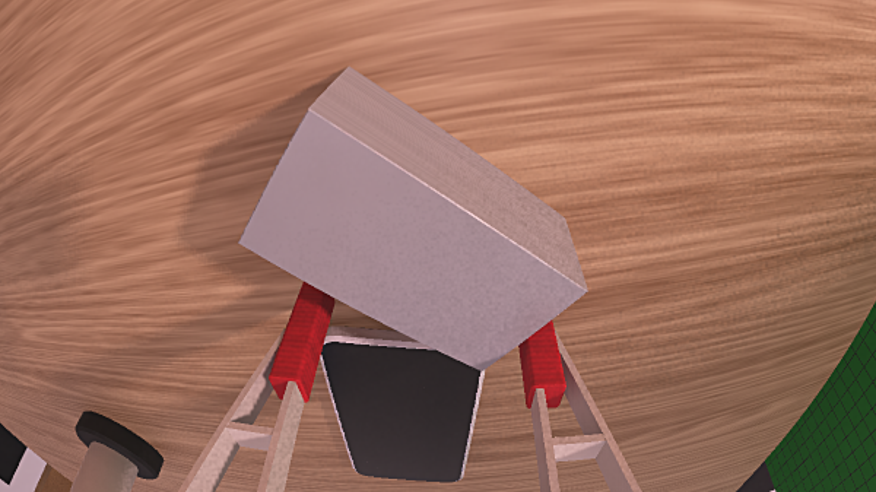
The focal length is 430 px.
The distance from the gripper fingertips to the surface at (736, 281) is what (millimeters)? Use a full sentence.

The distance separating the surface at (736, 281) from the fingertips is 127 mm.

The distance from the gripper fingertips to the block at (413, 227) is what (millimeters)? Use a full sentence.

The distance separating the block at (413, 227) from the fingertips is 54 mm.

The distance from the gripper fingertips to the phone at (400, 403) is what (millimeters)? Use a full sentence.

The distance separating the phone at (400, 403) from the fingertips is 72 mm.

